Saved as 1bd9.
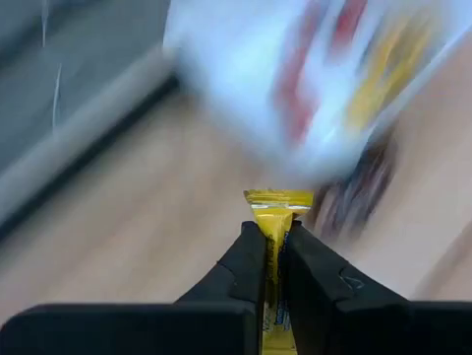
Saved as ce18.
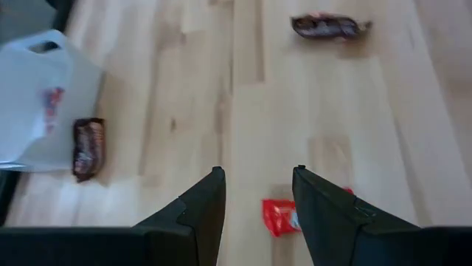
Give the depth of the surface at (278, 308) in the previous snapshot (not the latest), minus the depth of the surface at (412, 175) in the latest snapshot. -12.8 centimeters.
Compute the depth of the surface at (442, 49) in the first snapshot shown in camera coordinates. 24.3 centimeters.
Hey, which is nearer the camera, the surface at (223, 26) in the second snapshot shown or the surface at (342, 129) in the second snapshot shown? The surface at (342, 129) in the second snapshot shown.
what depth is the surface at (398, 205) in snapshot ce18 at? 21.5 centimeters.
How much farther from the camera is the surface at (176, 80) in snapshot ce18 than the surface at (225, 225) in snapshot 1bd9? 12.1 centimeters.
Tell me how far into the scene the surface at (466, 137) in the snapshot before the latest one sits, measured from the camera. 23.0 centimeters.
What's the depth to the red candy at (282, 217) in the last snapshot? 22.9 centimeters.
